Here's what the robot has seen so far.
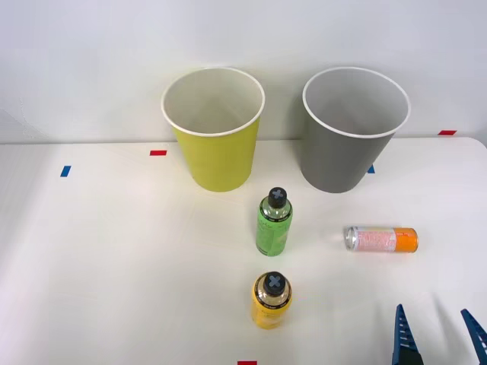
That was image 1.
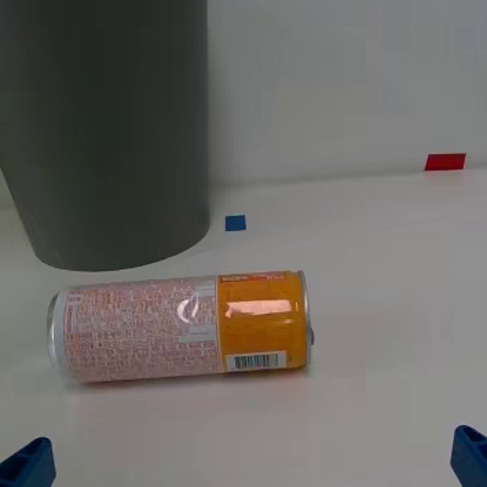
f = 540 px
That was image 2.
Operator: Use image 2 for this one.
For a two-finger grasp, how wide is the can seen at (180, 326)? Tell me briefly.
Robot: The real width of the can seen at (180, 326) is roughly 5cm.
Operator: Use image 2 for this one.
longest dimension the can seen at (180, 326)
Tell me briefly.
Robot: Measured along its longest side, the can seen at (180, 326) is about 13cm.
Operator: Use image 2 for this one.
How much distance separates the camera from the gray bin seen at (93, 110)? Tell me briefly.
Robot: The gray bin seen at (93, 110) has a depth from the camera of 36cm.
